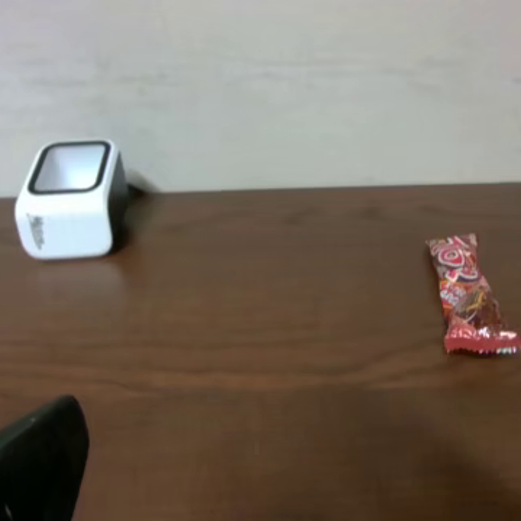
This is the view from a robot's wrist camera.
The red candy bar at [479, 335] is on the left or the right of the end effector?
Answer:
Right.
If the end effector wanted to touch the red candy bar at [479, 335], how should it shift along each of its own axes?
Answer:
4.7 inches to the right, 4.7 inches down, 8.4 inches forward.
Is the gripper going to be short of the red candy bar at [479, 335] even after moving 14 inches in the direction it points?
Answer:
No.
